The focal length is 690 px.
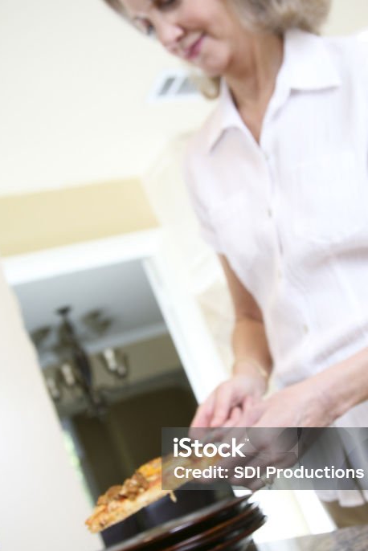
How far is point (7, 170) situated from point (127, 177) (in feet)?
3.02

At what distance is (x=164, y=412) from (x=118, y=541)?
6660mm

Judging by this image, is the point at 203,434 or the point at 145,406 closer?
the point at 203,434

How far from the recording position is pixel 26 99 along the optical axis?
3398 millimetres

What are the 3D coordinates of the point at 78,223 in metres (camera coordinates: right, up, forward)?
(-0.66, 0.32, 4.42)

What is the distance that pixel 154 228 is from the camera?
4.69m

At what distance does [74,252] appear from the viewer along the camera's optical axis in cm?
429

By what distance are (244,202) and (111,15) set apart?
216 centimetres

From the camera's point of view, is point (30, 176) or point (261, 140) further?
point (30, 176)

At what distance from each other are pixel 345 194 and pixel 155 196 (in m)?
3.66

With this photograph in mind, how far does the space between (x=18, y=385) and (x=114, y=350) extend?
325cm

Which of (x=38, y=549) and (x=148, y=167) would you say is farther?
(x=148, y=167)

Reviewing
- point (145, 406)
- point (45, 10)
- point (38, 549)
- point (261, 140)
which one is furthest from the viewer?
point (145, 406)

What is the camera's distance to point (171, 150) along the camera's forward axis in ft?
14.0

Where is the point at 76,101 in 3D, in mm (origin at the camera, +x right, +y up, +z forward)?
(-534, 867, 3574)

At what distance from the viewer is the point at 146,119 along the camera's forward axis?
4.03 metres

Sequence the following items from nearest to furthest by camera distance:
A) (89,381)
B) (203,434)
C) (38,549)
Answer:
(203,434), (38,549), (89,381)

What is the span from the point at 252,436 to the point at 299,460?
70mm

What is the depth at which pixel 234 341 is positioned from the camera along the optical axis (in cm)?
135

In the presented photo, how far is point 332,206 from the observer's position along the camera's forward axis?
101 cm

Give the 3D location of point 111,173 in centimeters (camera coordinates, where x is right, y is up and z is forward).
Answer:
(-47, 65, 457)

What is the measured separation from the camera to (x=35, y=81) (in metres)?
3.28

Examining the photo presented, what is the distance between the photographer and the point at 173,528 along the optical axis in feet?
2.68
